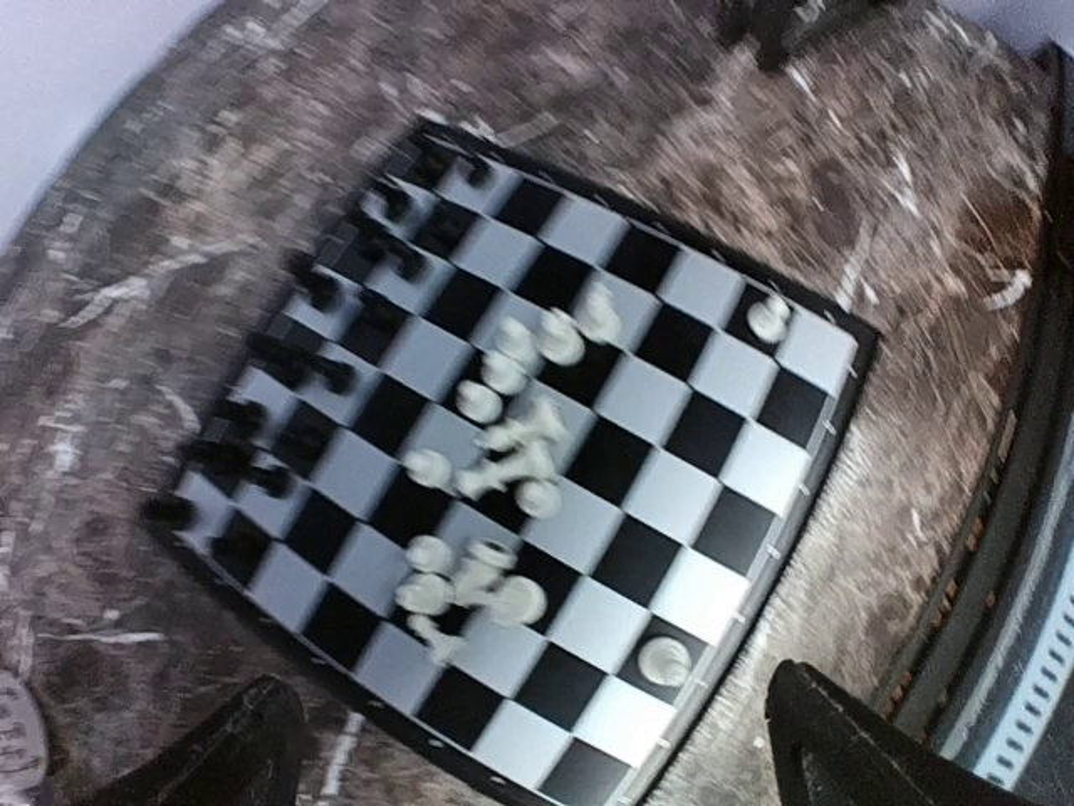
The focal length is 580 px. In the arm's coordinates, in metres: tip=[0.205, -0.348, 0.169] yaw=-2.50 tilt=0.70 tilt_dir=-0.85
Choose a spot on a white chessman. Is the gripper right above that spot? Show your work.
White chessman: pixel (769, 314)
Going straight down, the gripper lands at: (557, 628)
Offset right in the image ≈ 0.103 m
Offset up in the image ≈ 0.135 m
Image right, in the arm's axes = (cos(yaw), sin(yaw)) = (cos(-2.50), sin(-2.50)) = (-0.801, -0.598)
Image up, in the arm's axes = (-sin(yaw), cos(yaw)) = (0.598, -0.801)
Move = offset right × image right + offset up × image up = 0.103 × (-0.801, -0.598) + 0.135 × (0.598, -0.801) = (-0.002, -0.170) m
New position = tip + move = (0.205, -0.348) + (-0.002, -0.170) = (0.203, -0.518) m
Length of the move = √((-0.002)² + (-0.170)²) = 0.170 m
Lined up (within 0.02 m)? 0.170 ≥ 0.02, so no
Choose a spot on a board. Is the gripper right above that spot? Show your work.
Board: pixel (707, 429)
Going straight down, the gripper lands at: (557, 628)
Offset right in the image ≈ 0.069 m
Offset up in the image ≈ 0.084 m
Image right, in the arm's axes = (cos(yaw), sin(yaw)) = (cos(-2.50), sin(-2.50)) = (-0.801, -0.598)
Image up, in the arm's axes = (-sin(yaw), cos(yaw)) = (0.598, -0.801)
Move = offset right × image right + offset up × image up = 0.069 × (-0.801, -0.598) + 0.084 × (0.598, -0.801) = (-0.005, -0.109) m
New position = tip + move = (0.205, -0.348) + (-0.005, -0.109) = (0.200, -0.457) m
Length of the move = √((-0.005)² + (-0.109)²) = 0.109 m
Lined up (within 0.02 m)? 0.109 ≥ 0.02, so no
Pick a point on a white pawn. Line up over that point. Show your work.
White pawn: pixel (561, 345)
Going straight down, the gripper lands at: (557, 628)
Offset right in the image ≈ 0.005 m
Offset up in the image ≈ 0.122 m
Image right, in the arm's axes = (cos(yaw), sin(yaw)) = (cos(-2.50), sin(-2.50)) = (-0.801, -0.598)
Image up, in the arm's axes = (-sin(yaw), cos(yaw)) = (0.598, -0.801)
Move = offset right × image right + offset up × image up = 0.005 × (-0.801, -0.598) + 0.122 × (0.598, -0.801) = (0.069, -0.101) m
New position = tip + move = (0.205, -0.348) + (0.069, -0.101) = (0.274, -0.449) m
Length of the move = √(0.069² + (-0.101)²) = 0.122 m
Lined up before moving (within 0.02 m)? 0.122 ≥ 0.02, so no
